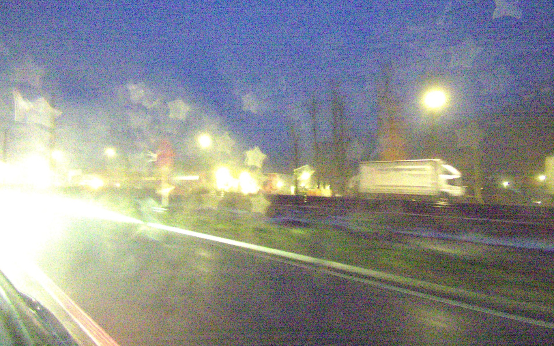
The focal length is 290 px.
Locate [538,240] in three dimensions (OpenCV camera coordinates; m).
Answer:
(5.49, 1.36, 5.95)

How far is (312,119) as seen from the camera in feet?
211

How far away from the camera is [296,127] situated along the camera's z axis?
65083 mm

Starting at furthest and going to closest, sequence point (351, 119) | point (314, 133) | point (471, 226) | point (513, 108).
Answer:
point (314, 133) > point (351, 119) > point (513, 108) > point (471, 226)

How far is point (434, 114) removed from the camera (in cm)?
4875

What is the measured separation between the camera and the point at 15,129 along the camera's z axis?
265 cm

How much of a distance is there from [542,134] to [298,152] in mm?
41672

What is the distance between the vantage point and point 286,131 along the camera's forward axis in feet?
214

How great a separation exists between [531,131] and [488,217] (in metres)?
29.1

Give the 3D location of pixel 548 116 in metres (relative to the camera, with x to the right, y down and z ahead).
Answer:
(26.15, -5.12, 27.26)

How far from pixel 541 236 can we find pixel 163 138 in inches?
445

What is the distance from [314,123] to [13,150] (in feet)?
213

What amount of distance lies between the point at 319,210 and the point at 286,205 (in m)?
1.79

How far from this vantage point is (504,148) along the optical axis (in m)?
29.8

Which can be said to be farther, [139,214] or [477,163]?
[477,163]

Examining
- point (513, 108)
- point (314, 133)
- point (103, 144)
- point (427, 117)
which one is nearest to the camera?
point (513, 108)

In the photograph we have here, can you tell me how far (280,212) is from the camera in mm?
11022

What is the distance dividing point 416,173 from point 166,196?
22.0m

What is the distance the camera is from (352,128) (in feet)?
194

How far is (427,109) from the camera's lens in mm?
48702

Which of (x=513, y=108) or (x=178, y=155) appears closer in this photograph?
(x=178, y=155)

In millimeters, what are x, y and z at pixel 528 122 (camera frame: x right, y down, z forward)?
(24384, -4540, 27466)
